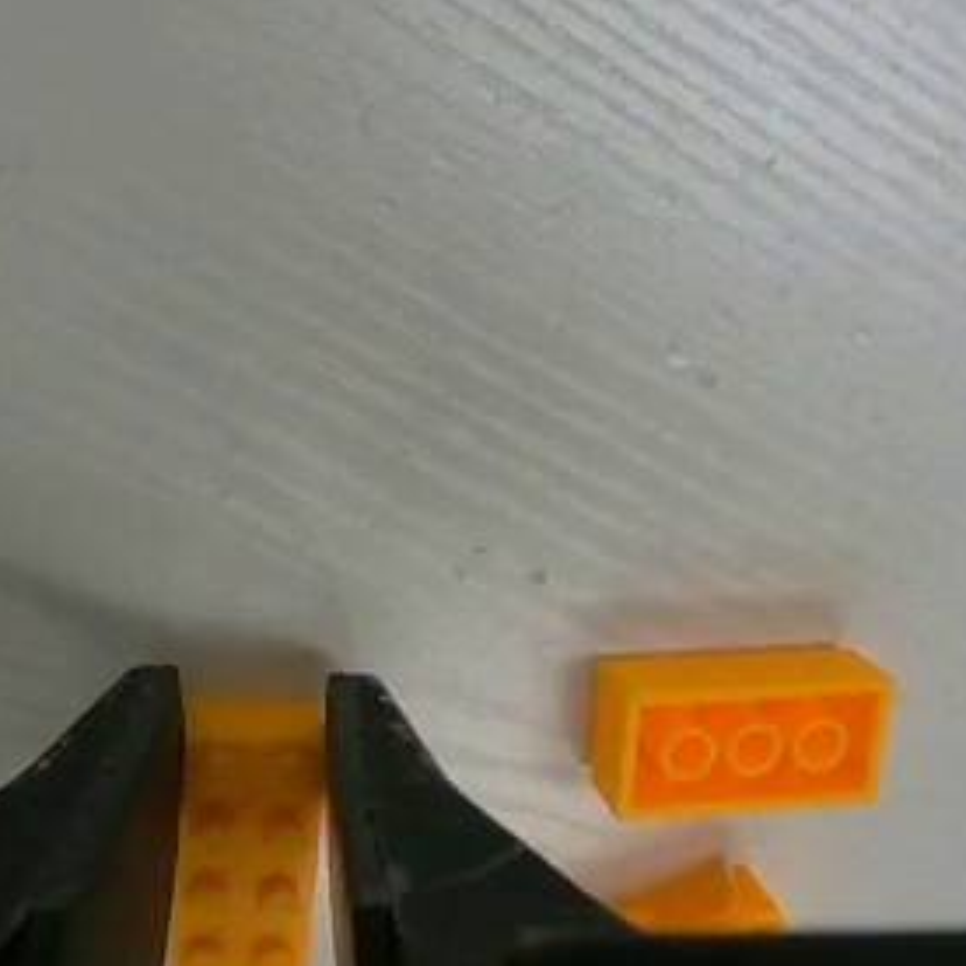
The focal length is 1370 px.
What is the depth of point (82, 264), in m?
0.137
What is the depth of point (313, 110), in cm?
13.6
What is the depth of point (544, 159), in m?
0.141
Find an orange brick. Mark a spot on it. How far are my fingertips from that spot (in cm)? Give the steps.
Where the fingertips would meet: pixel (271, 670), depth ~ 14.9 cm
Orange brick: pixel (694, 729), depth ~ 15.3 cm
Ahead = object depth - fingertip depth = 15.3 - 14.9 = 0.4 cm
Right of the fingertips ~ 4.7 cm
Down from the fingertips ~ 0.7 cm
Total distance = sqrt(ahead**2 + right**2 + down**2) = sqrt(0.4**2 + 4.7**2 + 0.7**2) = 4.8 cm
